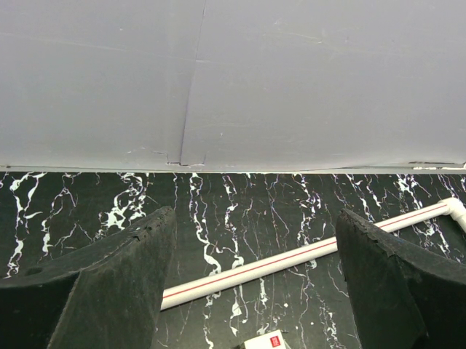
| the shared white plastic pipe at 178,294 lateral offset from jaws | left 4.4 inches |
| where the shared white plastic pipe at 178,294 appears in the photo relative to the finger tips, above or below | below |
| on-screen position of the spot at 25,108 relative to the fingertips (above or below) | above |
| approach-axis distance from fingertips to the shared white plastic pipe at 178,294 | 2.9 inches |
